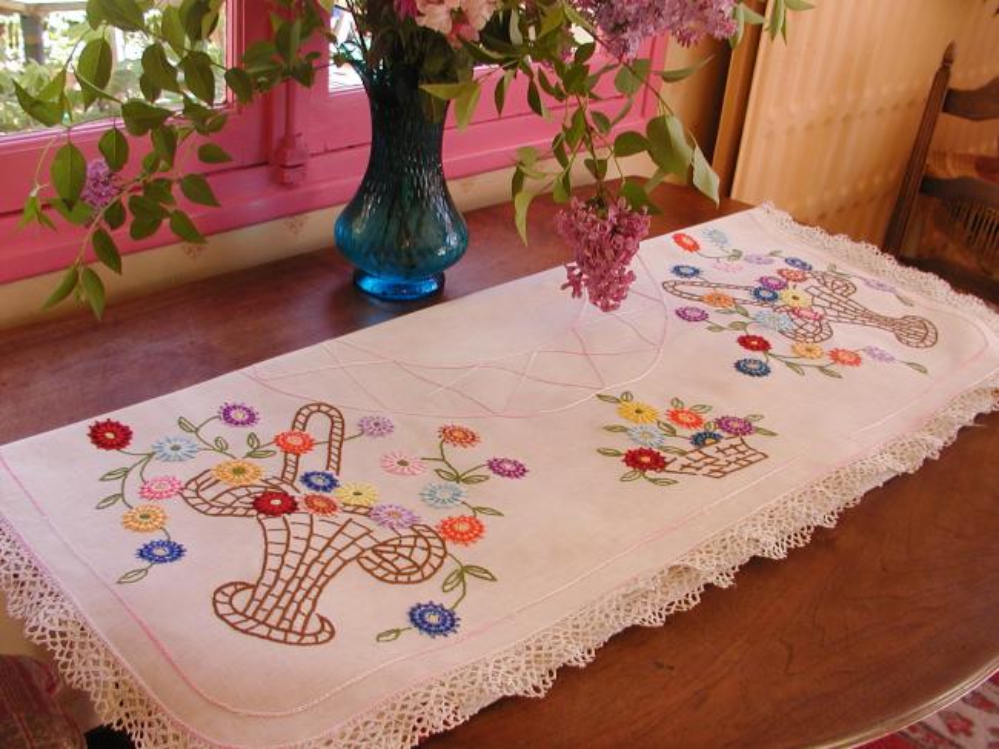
camera-to-textured glass vase located at (401, 194) distance (meters) ... 1.71
the wooden chair vs the green leaf located at (68, 173) farther ... wooden chair
3D distance between the green leaf located at (68, 173) and the textured glass vase located at (401, 194) (meters) ... 0.36
farther from viewpoint point (635, 323) vs point (537, 577) ... point (635, 323)
the lilac flower cluster located at (601, 249) distance to camera (meters) ... 1.59
range to point (574, 572) (meters) ... 1.38
measured depth of point (487, 325) (meters) ... 1.72
range the wooden chair located at (958, 183) to the lilac flower cluster located at (601, 249) (meters) ... 1.44
